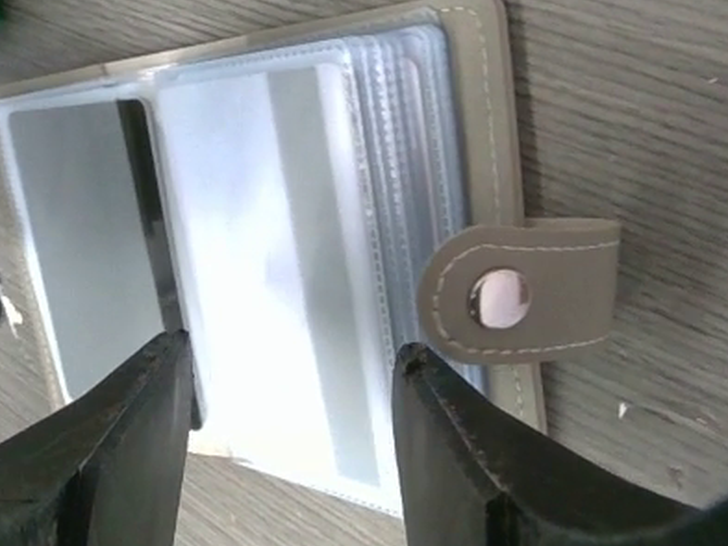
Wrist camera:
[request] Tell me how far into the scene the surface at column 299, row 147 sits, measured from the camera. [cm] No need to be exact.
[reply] That's 15 centimeters.
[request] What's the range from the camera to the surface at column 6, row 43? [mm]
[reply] Somewhere near 217 millimeters.
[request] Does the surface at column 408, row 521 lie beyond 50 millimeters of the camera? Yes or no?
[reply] yes
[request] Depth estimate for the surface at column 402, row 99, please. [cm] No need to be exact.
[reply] That's 14 centimeters.
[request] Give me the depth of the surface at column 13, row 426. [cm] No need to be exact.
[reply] Somewhere near 28 centimeters.
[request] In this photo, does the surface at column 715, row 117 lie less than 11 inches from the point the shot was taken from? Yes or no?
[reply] yes
